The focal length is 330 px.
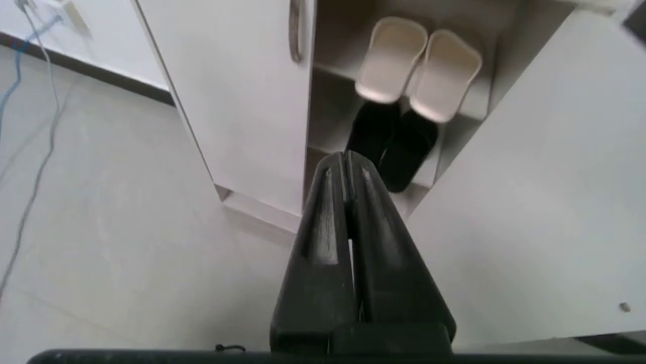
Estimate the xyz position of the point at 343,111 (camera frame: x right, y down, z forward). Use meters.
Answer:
(0.052, -0.163, 0.772)

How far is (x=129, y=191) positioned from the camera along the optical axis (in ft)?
3.543

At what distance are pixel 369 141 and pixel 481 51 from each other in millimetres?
261

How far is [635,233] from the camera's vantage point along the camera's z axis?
0.411m

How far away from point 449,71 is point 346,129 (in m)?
0.293

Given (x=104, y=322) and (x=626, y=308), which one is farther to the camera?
(x=104, y=322)

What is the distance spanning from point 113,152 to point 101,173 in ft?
0.263

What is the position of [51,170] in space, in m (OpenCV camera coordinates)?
(-0.910, -0.038, 1.102)

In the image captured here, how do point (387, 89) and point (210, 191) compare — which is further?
point (210, 191)

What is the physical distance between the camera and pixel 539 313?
655 mm

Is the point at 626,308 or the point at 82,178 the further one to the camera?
the point at 82,178

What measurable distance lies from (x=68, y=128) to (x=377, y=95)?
117.5 centimetres

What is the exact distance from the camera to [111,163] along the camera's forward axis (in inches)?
43.25

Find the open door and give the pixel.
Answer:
(546, 192)

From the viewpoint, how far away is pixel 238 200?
3.531 feet

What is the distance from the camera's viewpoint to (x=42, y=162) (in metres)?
1.101

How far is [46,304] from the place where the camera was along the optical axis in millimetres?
1013

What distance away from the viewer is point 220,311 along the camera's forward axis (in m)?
1.026
